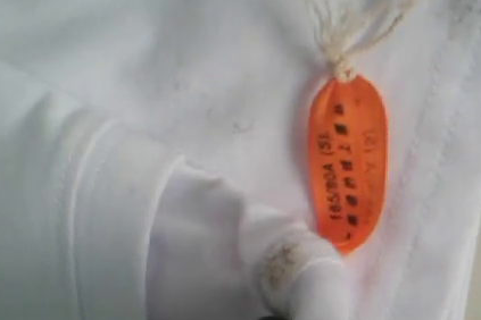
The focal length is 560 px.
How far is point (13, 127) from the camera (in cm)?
13.8
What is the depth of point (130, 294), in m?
0.139
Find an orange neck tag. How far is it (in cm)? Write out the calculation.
Position in the image: (348, 165)
Edges: (347, 68), (347, 254)
Apparent size = 254 - 68 = 186 px
Real size ≈ 4.5 cm
Distance from the camera = focal length × real size / apparent size = 560 × 4.5 / 186 = 13.5 cm
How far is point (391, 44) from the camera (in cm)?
13.8
